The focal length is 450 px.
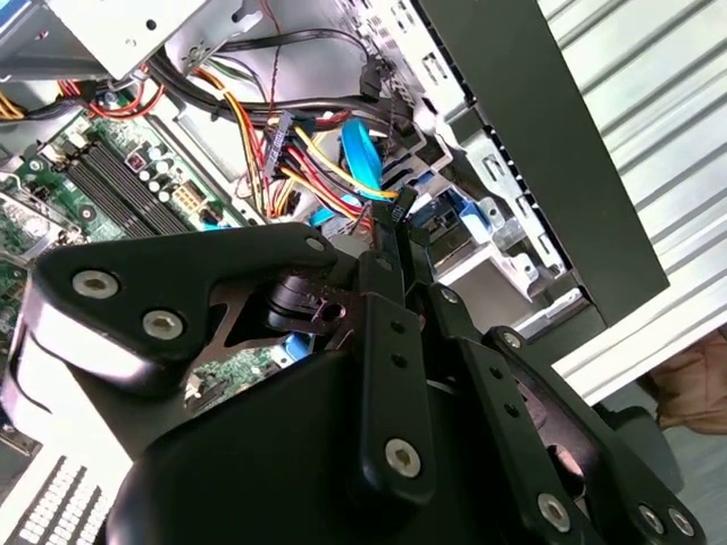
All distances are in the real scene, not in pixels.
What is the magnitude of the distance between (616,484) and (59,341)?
0.100m

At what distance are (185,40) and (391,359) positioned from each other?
0.256 meters

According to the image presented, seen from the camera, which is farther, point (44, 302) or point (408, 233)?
point (408, 233)

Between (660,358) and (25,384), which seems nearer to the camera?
(25,384)

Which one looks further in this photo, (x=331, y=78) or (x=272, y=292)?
(x=331, y=78)

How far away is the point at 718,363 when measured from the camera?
0.767 metres

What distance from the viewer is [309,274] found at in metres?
0.111

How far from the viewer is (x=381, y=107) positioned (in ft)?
0.919

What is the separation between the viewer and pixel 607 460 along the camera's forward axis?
0.090 metres

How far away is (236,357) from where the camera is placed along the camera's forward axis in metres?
0.401

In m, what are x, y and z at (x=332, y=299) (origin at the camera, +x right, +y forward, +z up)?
(-0.007, 0.109, -0.007)

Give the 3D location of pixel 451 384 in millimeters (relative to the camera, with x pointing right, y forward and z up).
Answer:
(20, 98, -25)

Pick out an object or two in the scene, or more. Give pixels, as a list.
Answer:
- light blue flat cable [358,153]

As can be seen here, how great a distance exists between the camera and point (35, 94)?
12.05 inches

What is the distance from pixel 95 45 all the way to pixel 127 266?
0.134m

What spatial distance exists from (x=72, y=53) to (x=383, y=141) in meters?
0.179

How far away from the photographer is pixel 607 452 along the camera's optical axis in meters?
0.092

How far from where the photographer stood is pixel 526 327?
0.753 ft
